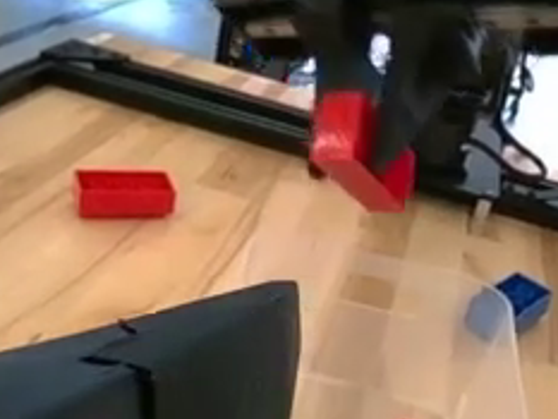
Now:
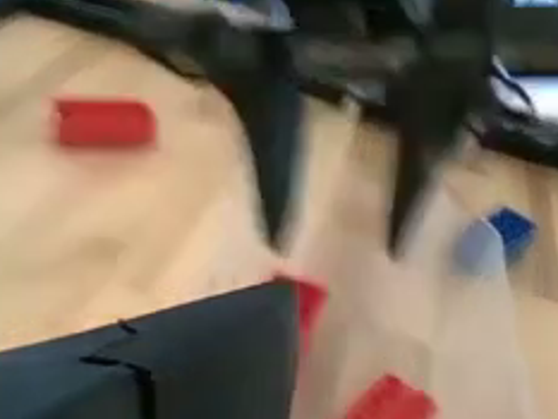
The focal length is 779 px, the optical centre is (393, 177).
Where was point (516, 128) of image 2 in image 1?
[528, 191]
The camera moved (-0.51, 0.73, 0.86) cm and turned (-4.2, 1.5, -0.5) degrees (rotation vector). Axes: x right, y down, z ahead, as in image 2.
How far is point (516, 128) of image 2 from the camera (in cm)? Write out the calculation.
Same point in image 1: (528, 191)
Lens distortion: small
Corrected for the turn = (528, 191) rotated by (4.2, -1.5, 0.5) degrees = (507, 135)
Shift in x = 507 - 516 = -9 px, too small to triangulate
Depth ≈ 71.0 cm
